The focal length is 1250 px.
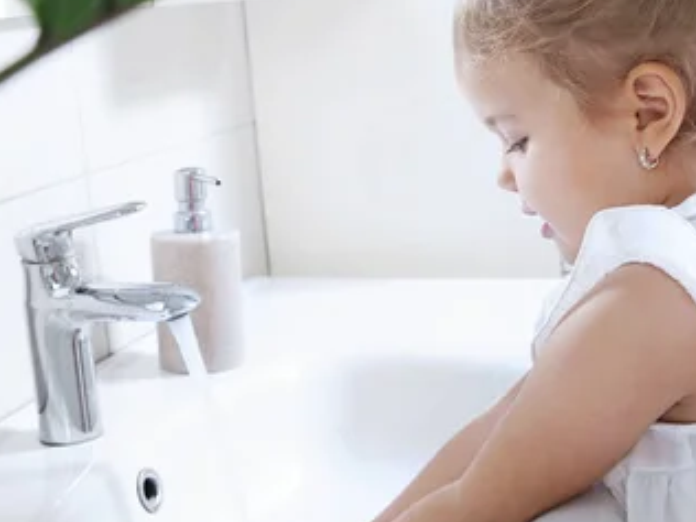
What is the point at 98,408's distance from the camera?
2.86 feet

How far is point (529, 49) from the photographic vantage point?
0.86 metres

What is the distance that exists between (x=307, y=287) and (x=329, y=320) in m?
0.16

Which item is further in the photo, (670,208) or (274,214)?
(274,214)

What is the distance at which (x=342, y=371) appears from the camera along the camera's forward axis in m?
1.06

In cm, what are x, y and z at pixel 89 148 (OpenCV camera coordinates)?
(-22, -9, 104)

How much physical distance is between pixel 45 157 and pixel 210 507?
302mm

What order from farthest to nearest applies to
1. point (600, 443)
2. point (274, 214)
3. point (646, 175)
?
point (274, 214)
point (646, 175)
point (600, 443)

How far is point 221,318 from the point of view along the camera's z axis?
3.36 ft

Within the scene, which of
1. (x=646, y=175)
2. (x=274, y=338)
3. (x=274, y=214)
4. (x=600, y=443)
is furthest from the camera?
(x=274, y=214)

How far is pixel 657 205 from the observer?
865mm

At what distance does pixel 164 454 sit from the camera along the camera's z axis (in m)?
0.89

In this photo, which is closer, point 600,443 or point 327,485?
point 600,443

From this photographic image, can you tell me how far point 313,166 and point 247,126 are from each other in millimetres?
84

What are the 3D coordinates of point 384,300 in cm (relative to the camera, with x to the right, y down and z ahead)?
(4, 4, 124)

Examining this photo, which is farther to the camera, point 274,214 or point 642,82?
point 274,214

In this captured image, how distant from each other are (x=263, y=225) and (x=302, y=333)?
287 mm

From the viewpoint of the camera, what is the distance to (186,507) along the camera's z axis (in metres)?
0.90

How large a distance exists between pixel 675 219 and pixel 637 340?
92 millimetres

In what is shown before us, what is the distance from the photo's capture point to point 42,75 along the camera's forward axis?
3.21ft

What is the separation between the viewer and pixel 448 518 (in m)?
0.73

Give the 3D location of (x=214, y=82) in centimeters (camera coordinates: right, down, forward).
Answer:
(-14, -18, 129)

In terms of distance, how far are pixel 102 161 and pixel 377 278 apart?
397mm
